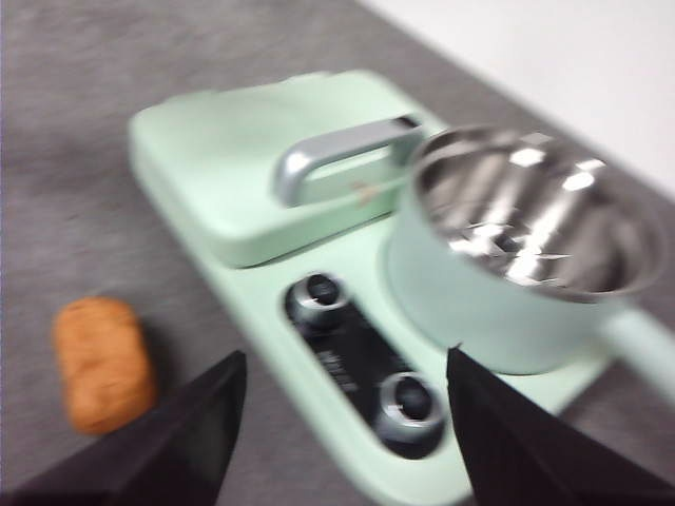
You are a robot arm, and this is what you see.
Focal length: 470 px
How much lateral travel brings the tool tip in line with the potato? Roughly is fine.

Left: 0.14 m.

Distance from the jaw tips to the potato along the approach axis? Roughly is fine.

0.13 m.

